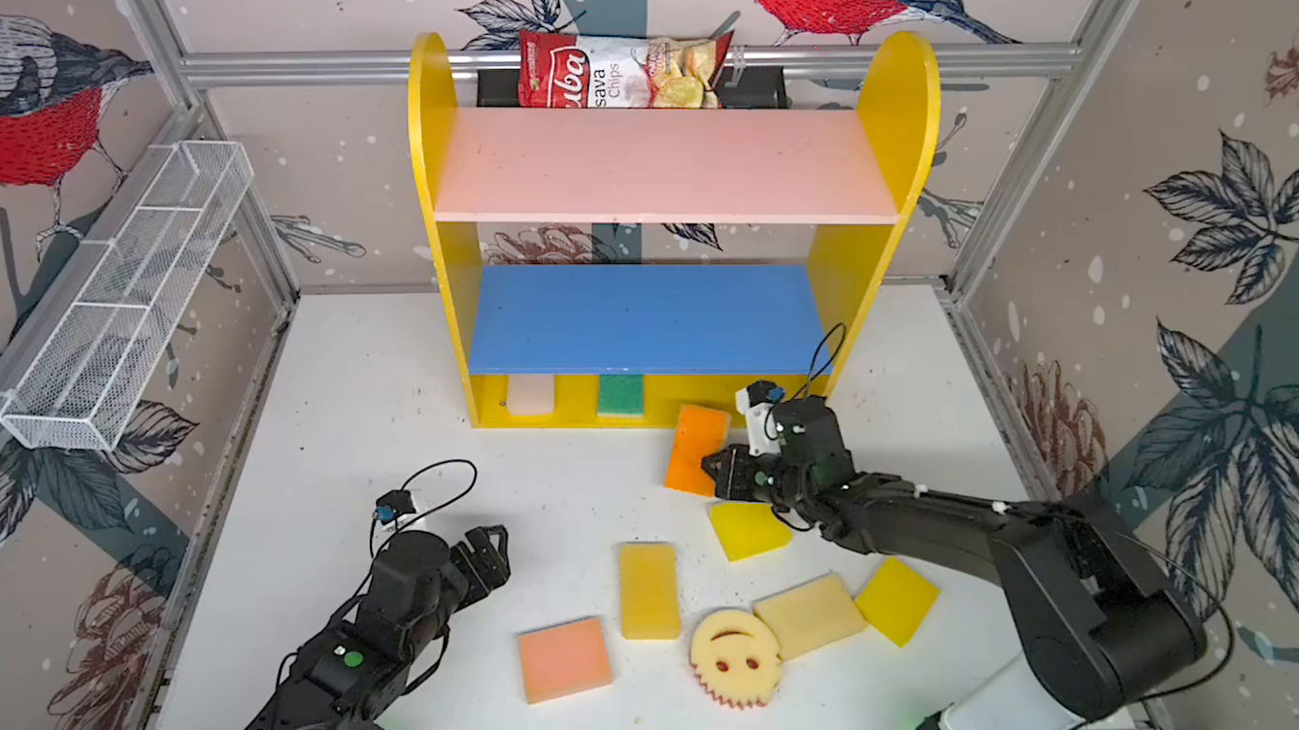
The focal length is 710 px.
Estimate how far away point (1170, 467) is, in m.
0.822
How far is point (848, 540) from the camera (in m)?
0.694
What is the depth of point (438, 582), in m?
0.654
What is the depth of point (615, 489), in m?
0.981
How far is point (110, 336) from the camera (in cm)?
75.6
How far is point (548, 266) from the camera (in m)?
1.253
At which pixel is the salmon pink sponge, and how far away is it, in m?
(568, 655), 0.835 m
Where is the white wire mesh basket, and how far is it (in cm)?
(80, 387), 70.7 cm
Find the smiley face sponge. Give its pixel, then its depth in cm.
(735, 656), 81.4 cm
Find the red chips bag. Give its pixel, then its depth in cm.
(555, 67), 87.8 cm
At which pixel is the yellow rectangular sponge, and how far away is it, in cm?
(649, 574), 90.5 cm
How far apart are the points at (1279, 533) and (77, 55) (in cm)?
135.6
